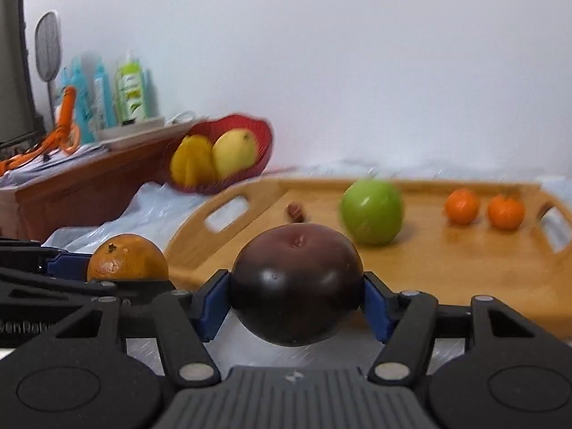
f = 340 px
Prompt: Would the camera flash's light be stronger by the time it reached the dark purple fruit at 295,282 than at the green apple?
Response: yes

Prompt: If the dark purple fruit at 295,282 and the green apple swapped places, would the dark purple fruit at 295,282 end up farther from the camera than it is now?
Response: yes

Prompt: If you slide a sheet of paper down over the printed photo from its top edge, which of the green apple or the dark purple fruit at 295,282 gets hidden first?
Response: the green apple

